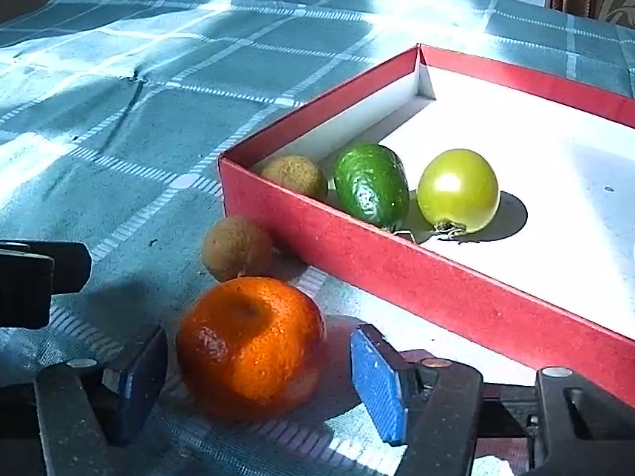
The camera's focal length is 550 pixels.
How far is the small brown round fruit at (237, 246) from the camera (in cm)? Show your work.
True size ≈ 2.7 cm
Edge pixels: (201, 254), (272, 240)
Size in the image = √((272 − 201)² + (254 − 240)²) = 72 px
Distance = focal length × true size ÷ size in the image = 550 × 2.7 ÷ 72 = 20.6 cm
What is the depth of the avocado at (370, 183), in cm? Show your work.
True size ≈ 3.3 cm
Edge pixels: (332, 171), (409, 195)
Size in the image = √((409 − 332)² + (195 − 171)²) = 81 px
Distance = focal length × true size ÷ size in the image = 550 × 3.3 ÷ 81 = 22.4 cm
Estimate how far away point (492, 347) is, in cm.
16.8
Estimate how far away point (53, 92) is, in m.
0.402
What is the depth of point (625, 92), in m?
0.353
